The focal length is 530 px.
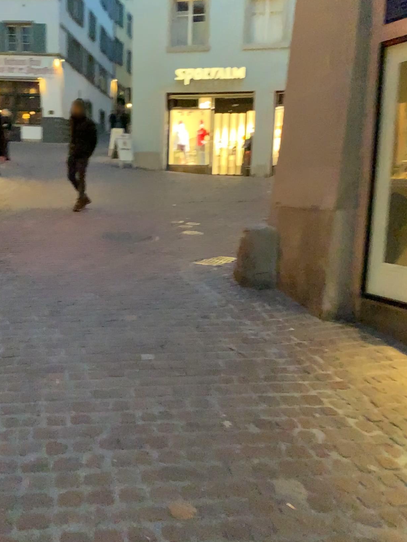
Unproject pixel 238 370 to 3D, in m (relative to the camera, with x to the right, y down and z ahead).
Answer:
(0.20, 0.55, 2.96)

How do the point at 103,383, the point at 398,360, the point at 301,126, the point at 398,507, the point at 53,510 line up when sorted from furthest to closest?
the point at 301,126 → the point at 398,360 → the point at 103,383 → the point at 398,507 → the point at 53,510

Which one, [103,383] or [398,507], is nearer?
[398,507]

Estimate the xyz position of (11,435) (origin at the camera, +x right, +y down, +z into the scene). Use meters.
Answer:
(-0.78, 0.66, 2.15)

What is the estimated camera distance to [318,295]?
405 cm

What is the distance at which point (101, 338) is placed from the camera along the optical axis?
10.5 ft

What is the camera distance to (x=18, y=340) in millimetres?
3070

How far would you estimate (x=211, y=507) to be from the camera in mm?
1851

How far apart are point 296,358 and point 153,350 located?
2.81 feet

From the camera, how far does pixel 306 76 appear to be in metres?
4.25

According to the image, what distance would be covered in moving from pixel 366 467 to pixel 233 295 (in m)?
2.18

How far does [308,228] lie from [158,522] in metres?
2.88

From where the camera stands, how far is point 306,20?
4.25 metres

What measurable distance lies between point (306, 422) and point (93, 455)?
1.00 metres

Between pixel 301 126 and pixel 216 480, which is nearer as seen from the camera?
pixel 216 480

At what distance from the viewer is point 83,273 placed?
4483mm

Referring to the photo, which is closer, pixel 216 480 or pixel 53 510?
pixel 53 510

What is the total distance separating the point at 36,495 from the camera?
71.5 inches

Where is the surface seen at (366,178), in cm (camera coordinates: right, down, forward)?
(119, -68, 388)

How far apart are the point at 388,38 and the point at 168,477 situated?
320cm

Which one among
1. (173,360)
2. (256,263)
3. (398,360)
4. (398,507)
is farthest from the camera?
(256,263)

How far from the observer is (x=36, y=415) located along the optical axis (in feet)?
7.57

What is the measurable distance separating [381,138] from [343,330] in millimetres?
1415
